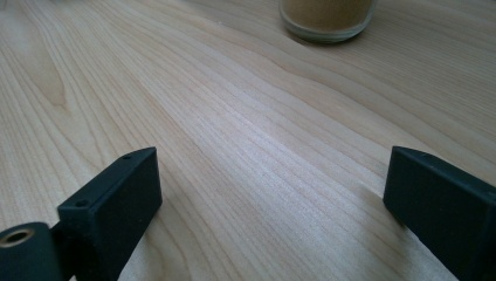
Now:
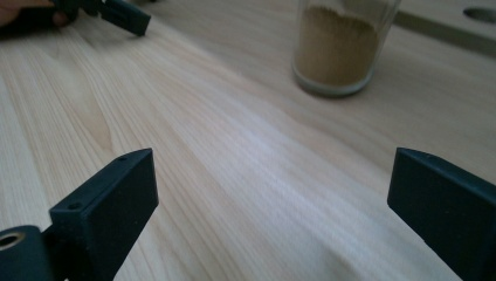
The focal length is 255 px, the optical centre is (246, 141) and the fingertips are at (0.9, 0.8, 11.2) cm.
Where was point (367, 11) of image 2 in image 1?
out of view
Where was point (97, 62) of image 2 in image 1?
[53, 14]
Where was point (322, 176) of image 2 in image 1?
[317, 129]
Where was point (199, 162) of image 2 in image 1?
[170, 117]
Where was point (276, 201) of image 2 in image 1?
[264, 160]
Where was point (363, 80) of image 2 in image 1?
[360, 25]
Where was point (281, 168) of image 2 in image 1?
[267, 120]
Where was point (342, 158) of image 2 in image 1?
[339, 109]
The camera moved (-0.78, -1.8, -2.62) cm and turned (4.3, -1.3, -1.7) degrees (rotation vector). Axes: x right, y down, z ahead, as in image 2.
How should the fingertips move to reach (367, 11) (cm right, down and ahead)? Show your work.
Match in image 1: out of view, so can't triangulate
Depth by eye ≈ 17.6 cm
Right of the camera = (x − centre x) × depth / focal length = (367 − 246) × 17.6 / 255 = 8.4 cm
Down from the camera = (y − centre y) × depth / focal length = (11 − 141) × 17.6 / 255 = -9.0 cm
From the fingertips = (right, down, depth) − fingertips = (8.4, -9.0, 17.6) − (0.9, 0.8, 11.2) = (7.5, -9.8, 6.4) cm
Between the fingers? no
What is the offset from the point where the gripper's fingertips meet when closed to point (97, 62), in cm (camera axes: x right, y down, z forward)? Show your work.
Match in image 1: (53, 14)
Lens distortion: small
With the camera's turn undone = (53, 14) rotated by (-4.3, 1.3, 1.7) degrees = (72, 34)
Shift in y = 34 − 62 = -28 px
Pixels from centre = 34 − 141 = -107 px
Depth = (focal length × move down − pixels from centre × move ahead) / shift = (255 × (-1.8) − (-107) × (-2.62)) / (-28) = (-459 − 280.34) / (-28) = -739.34 / (-28) = 26.4 cm
Right of the camera ≈ -15.6 cm
Down from the camera ≈ -8.2 cm
From the fingertips = (right, down, depth) − fingertips = (-15.6, -8.2, 26.4) − (0.9, 0.8, 11.2) = (-16.5, -9.0, 15.2) cm
Between the fingers? no
